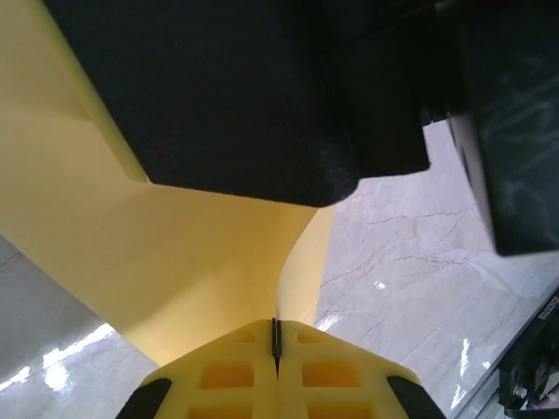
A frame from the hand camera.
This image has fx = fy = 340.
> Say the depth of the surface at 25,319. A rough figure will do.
About 9 centimetres
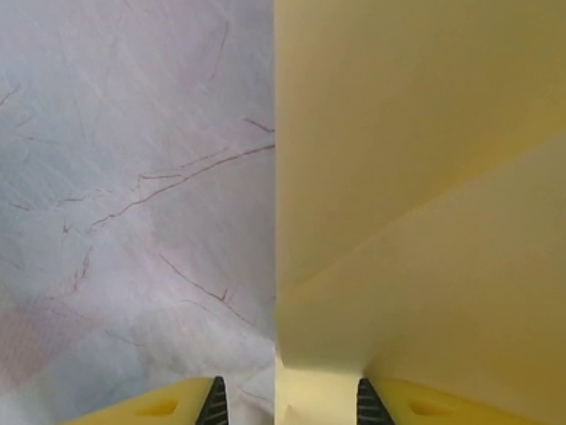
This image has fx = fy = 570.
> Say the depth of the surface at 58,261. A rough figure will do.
About 14 centimetres
